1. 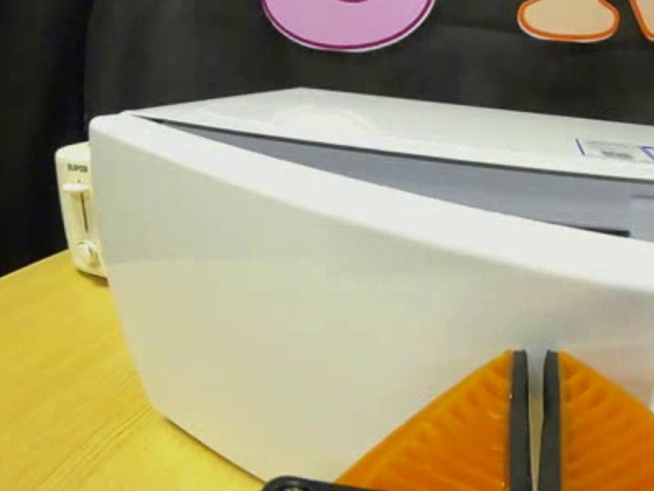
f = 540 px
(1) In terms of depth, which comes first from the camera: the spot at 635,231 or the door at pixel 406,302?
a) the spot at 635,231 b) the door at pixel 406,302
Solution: b) the door at pixel 406,302
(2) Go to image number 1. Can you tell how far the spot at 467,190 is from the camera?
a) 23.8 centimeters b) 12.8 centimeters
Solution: a) 23.8 centimeters
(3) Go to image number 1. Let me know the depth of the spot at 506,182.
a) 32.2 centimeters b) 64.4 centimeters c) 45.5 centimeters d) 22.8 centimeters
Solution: d) 22.8 centimeters
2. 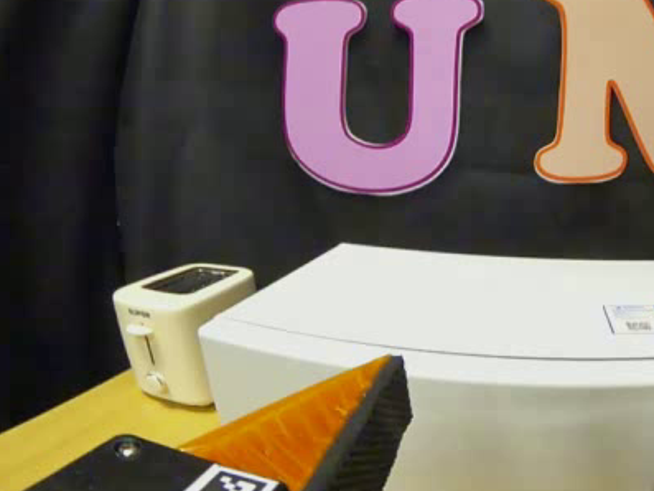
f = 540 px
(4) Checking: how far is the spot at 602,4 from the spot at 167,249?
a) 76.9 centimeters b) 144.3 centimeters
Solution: a) 76.9 centimeters
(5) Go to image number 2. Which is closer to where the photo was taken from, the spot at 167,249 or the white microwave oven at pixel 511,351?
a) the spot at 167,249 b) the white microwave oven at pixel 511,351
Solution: b) the white microwave oven at pixel 511,351
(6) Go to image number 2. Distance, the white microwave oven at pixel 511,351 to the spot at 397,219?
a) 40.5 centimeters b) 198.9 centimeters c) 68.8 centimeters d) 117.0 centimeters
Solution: a) 40.5 centimeters
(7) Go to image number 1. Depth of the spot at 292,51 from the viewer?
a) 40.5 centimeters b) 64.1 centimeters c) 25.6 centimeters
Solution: b) 64.1 centimeters
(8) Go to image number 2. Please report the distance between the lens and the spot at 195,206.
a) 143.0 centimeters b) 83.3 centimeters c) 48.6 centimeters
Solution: b) 83.3 centimeters
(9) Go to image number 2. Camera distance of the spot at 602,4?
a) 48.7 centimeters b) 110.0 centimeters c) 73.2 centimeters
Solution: a) 48.7 centimeters
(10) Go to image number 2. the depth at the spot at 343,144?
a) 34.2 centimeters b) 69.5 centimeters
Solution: b) 69.5 centimeters
